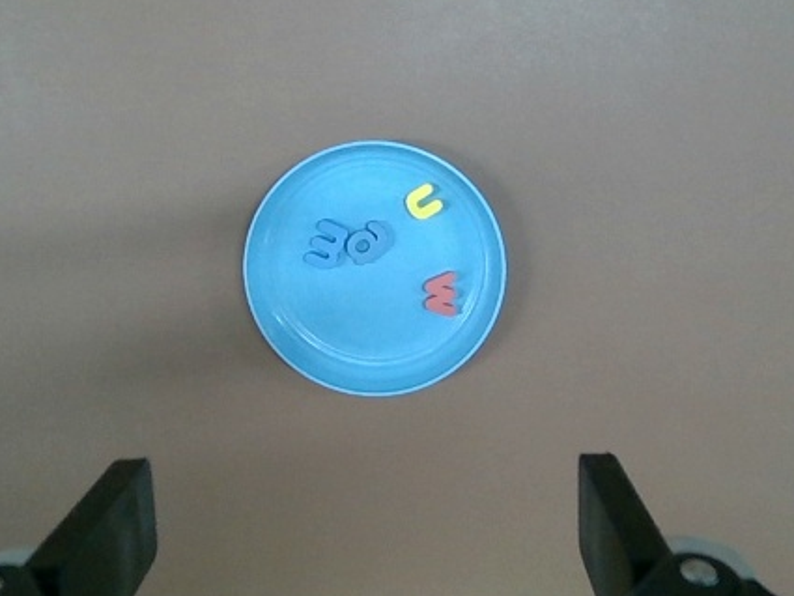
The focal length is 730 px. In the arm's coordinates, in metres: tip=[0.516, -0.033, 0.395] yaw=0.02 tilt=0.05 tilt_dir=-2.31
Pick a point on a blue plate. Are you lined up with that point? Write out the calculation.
Blue plate: at (309, 311)
Spot straight below the gripper: (413, 202)
Gap right in the image: about -0.084 m
Gap up in the image: about -0.086 m
Image right, in the arm's axes = (cos(yaw), sin(yaw)) = (cos(0.02), sin(0.02)) = (1.000, 0.020)
Image up, in the arm's axes = (-sin(yaw), cos(yaw)) = (-0.020, 1.000)
Move = gap right * image right + gap up * image up = -0.084 * (1.000, 0.020) + (-0.086) * (-0.020, 1.000) = (-0.082, -0.088) m
Goal = tip + move = (0.516, -0.033) + (-0.082, -0.088) = (0.434, -0.121) m
Length of the move = sqrt((-0.082)^2 + (-0.088)^2) = 0.120 m
Lined up (within 0.02 m)? 0.120 >= 0.02, so no
